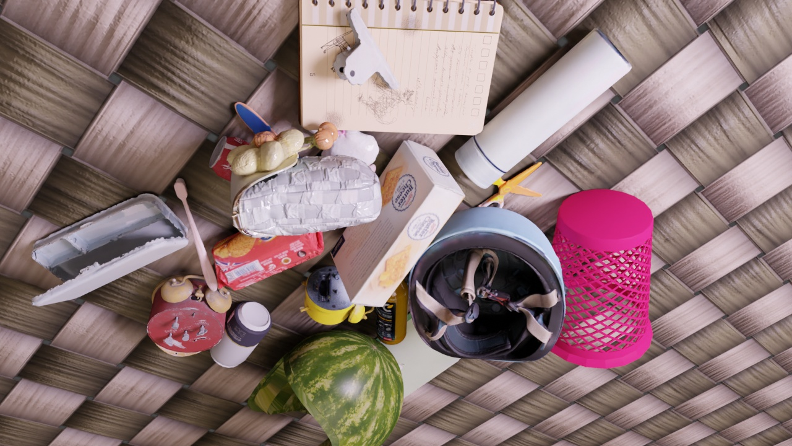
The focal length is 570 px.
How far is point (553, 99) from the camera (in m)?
0.677
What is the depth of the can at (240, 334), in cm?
93.4
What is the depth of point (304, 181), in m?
0.601
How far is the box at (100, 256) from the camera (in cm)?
76.8
